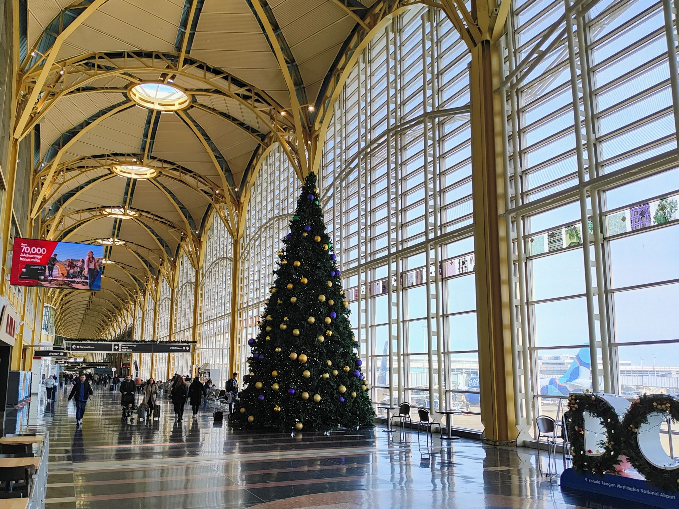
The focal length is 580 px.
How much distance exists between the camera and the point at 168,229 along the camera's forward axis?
49.1m

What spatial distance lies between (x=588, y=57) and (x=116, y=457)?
42.9 feet

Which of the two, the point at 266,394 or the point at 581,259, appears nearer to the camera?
the point at 581,259

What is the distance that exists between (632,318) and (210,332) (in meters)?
37.7

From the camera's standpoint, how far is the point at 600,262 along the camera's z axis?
1146cm

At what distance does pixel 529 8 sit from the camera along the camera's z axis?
1487cm

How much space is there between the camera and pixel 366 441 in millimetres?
14487

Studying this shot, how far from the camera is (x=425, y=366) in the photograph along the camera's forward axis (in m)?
18.4

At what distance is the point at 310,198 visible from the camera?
18.0 meters

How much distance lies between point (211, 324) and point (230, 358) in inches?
335

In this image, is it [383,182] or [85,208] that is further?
[85,208]

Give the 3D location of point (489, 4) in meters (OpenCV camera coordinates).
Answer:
(3.94, -6.56, 15.16)

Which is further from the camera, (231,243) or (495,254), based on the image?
(231,243)

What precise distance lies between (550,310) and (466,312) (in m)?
3.21

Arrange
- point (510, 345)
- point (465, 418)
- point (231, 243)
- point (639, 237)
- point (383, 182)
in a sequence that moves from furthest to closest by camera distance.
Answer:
1. point (231, 243)
2. point (383, 182)
3. point (465, 418)
4. point (510, 345)
5. point (639, 237)

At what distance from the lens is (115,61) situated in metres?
26.0

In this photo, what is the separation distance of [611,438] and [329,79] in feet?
69.6

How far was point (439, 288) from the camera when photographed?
17434mm

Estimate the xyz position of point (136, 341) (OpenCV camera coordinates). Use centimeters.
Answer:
(-1528, 656, 4372)

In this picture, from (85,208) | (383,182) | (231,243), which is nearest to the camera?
(383,182)

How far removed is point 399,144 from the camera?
2030 cm

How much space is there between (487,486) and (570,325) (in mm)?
5330

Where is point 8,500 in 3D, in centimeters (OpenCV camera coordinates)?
(-289, 215, 508)
